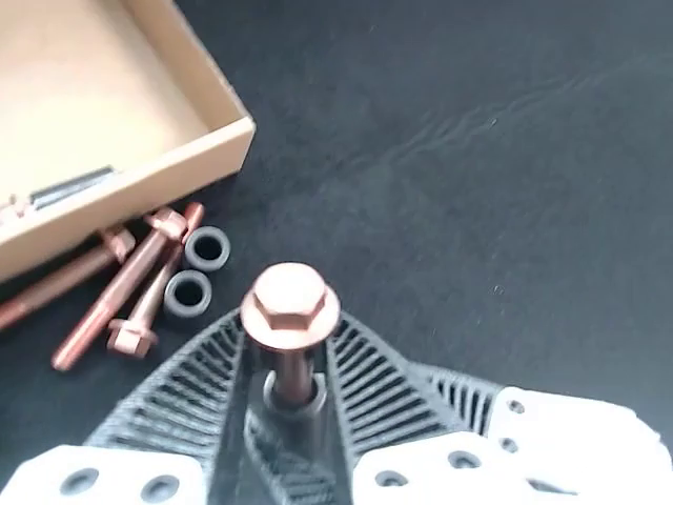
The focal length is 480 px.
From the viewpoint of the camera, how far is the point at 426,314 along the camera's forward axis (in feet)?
0.849

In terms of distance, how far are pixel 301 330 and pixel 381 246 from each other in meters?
0.159

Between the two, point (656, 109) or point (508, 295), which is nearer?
point (508, 295)

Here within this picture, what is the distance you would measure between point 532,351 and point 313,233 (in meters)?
0.143

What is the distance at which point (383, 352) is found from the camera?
0.105m

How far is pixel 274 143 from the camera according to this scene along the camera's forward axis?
265 mm

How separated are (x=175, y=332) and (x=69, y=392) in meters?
0.045

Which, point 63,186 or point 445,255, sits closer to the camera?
point 63,186

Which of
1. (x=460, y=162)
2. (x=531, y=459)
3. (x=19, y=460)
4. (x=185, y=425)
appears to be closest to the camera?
(x=185, y=425)

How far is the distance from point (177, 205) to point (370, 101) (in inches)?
5.66

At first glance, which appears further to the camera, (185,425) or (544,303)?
(544,303)

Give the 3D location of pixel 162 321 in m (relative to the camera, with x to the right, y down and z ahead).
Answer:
(-0.071, 0.033, 0.209)

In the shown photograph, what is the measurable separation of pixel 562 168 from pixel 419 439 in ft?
1.034

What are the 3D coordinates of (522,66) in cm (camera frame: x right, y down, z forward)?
(15.3, -14.0, 37.5)

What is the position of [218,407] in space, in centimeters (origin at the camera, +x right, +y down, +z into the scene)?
(-2.1, 3.1, 9.2)

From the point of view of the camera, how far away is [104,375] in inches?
7.60

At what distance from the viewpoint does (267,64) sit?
0.284m

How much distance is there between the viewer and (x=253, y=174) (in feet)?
0.829

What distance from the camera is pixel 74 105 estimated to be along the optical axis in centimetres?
22.5

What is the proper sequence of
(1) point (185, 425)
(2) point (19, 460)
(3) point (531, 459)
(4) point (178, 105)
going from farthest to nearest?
(4) point (178, 105)
(2) point (19, 460)
(3) point (531, 459)
(1) point (185, 425)

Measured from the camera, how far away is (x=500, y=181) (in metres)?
0.319

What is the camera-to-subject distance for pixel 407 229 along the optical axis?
276mm
